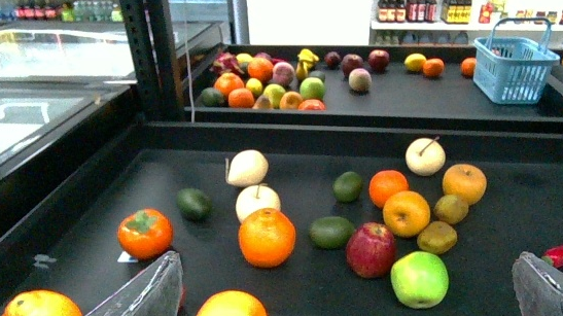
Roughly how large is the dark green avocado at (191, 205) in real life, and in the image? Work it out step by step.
True size: about 6.6 cm
Edges: (177, 205), (211, 205)
Size in the image = 211 - 177 = 34 px
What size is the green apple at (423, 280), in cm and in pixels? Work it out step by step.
True size: about 8.5 cm
Edges: (390, 280), (449, 280)
Size in the image = 449 - 390 = 59 px
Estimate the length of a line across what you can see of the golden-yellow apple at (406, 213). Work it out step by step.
True size: about 8.3 cm
Edges: (389, 196), (422, 229)
Size in the image = sqrt((422 - 389)^2 + (229 - 196)^2) = 47 px
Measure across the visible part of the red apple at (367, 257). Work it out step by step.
True size: about 9.1 cm
Edges: (359, 275), (384, 224)
Size in the image = sqrt((384 - 359)^2 + (275 - 224)^2) = 57 px
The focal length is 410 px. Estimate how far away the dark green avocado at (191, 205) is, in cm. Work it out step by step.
Distance = focal length * true size / size in the image = 410 * 6.6 / 34 = 79.6 cm
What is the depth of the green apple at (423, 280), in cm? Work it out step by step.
Distance = focal length * true size / size in the image = 410 * 8.5 / 59 = 59.1 cm
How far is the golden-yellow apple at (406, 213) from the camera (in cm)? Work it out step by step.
Distance = focal length * true size / size in the image = 410 * 8.3 / 47 = 72.4 cm
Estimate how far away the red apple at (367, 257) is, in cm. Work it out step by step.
Distance = focal length * true size / size in the image = 410 * 9.1 / 57 = 65.5 cm
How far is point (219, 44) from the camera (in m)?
1.849
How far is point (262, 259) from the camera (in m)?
0.662
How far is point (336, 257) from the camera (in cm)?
71.7
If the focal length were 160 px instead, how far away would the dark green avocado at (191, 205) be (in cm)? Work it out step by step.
Distance = focal length * true size / size in the image = 160 * 6.6 / 34 = 31.1 cm
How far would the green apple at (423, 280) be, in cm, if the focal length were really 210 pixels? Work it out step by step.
Distance = focal length * true size / size in the image = 210 * 8.5 / 59 = 30.3 cm
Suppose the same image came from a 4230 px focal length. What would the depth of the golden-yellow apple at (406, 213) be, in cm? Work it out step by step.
Distance = focal length * true size / size in the image = 4230 * 8.3 / 47 = 747.0 cm
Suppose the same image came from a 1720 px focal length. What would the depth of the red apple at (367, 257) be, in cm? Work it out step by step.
Distance = focal length * true size / size in the image = 1720 * 9.1 / 57 = 274.6 cm
